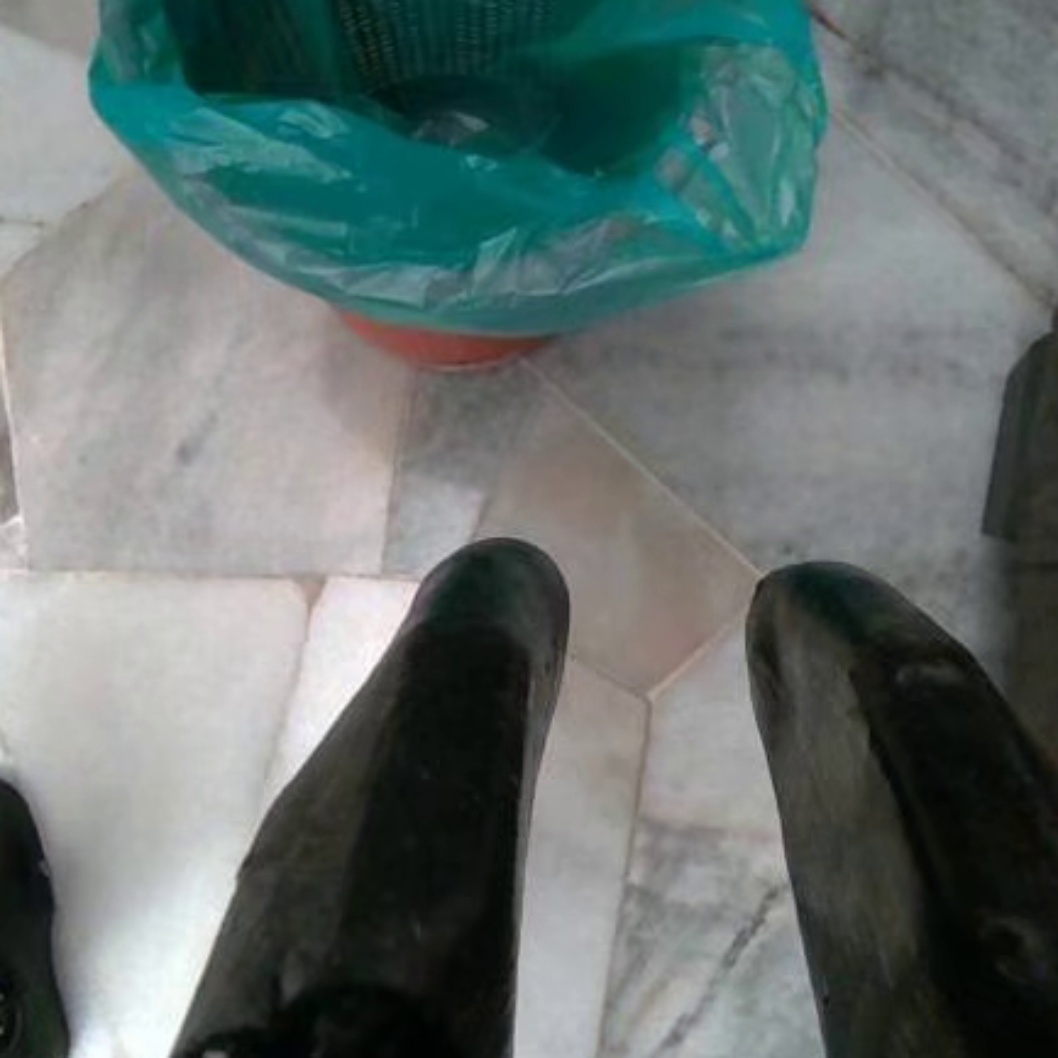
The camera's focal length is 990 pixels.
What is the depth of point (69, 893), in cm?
62.1
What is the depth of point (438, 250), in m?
0.41
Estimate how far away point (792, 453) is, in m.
0.69
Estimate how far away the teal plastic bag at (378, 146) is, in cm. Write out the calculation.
Actual span ≈ 27.6 cm
Opposite edges: (128, 146), (817, 146)
Apparent span = 817 − 128 = 689 px
Distance from the camera = focal length × actual span ÷ apparent span = 990 × 27.6 ÷ 689 = 39.7 cm
